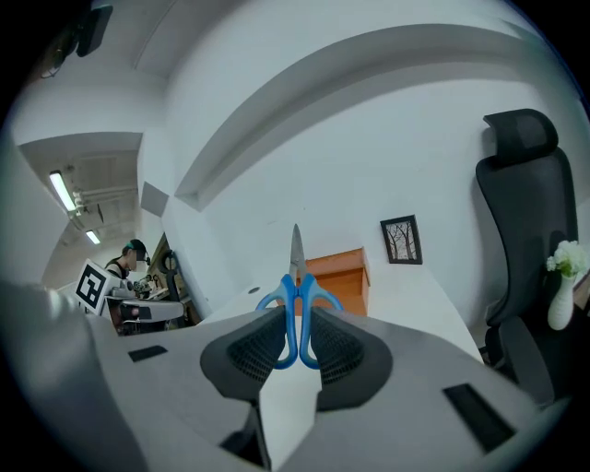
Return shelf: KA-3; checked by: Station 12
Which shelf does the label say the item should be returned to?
Shelf KA-3
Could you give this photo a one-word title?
Workspace
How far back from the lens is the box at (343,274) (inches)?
16.4 inches.
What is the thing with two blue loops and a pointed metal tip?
It is a pair of scissors.
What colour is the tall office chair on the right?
The office chair is black.
